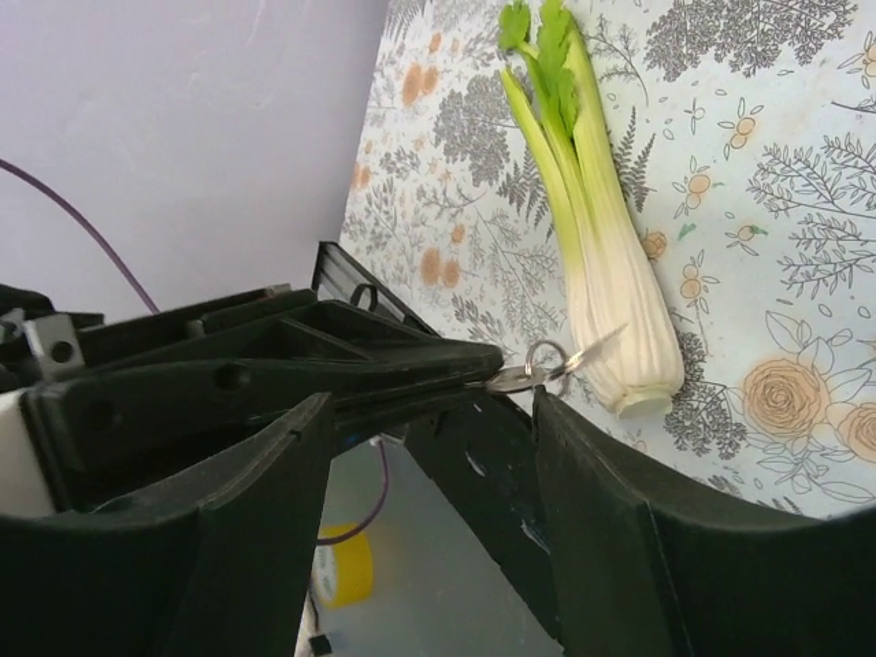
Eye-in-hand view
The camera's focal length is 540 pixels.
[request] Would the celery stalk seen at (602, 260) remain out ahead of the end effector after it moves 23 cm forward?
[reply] Nope
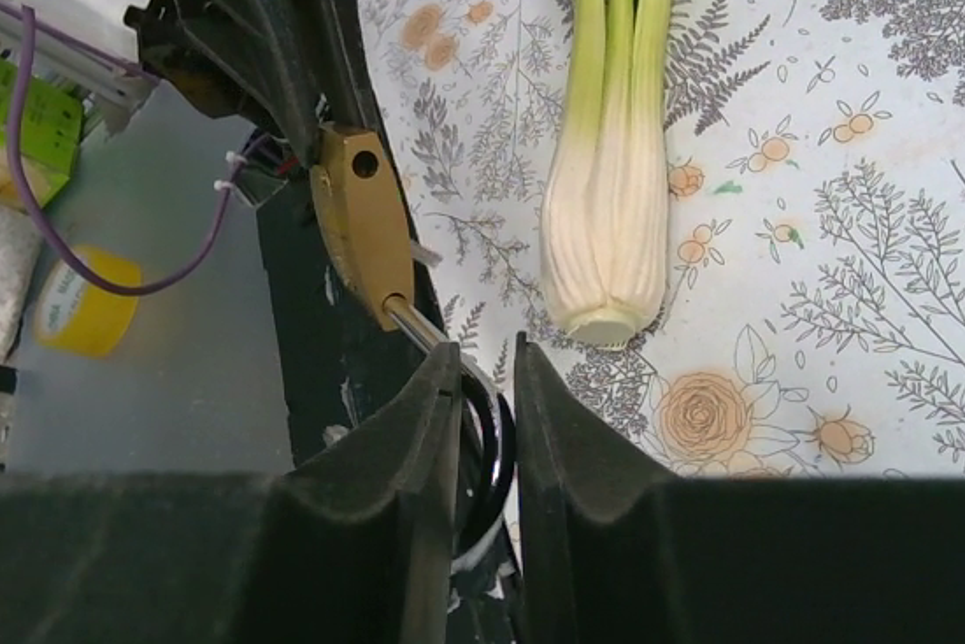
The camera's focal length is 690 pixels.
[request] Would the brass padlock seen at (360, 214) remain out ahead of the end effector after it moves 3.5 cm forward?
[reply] Yep
